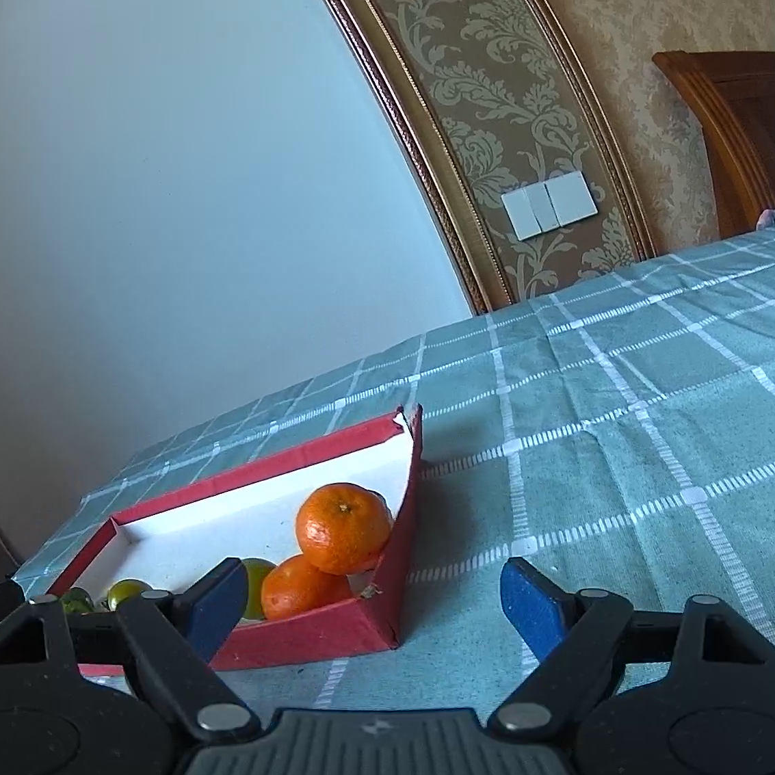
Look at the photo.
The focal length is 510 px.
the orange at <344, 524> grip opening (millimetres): 42
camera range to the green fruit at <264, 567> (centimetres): 26.9
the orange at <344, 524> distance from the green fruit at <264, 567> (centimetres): 7.2
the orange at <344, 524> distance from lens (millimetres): 225
